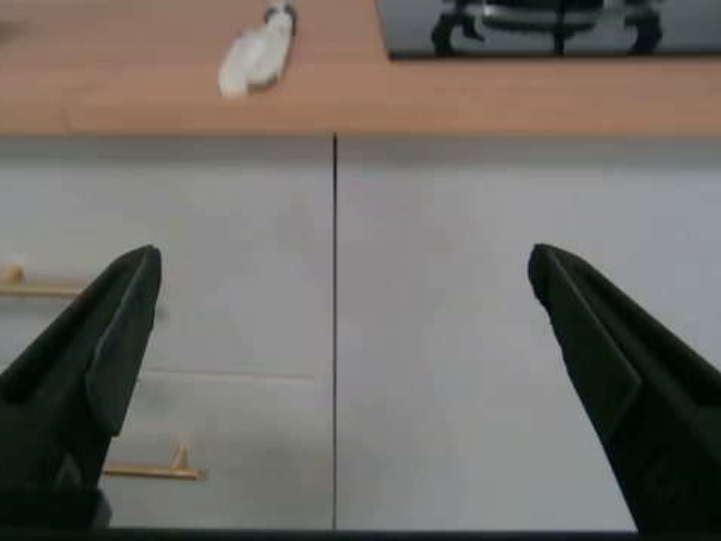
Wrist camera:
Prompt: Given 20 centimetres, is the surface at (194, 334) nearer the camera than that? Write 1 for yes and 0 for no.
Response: 0

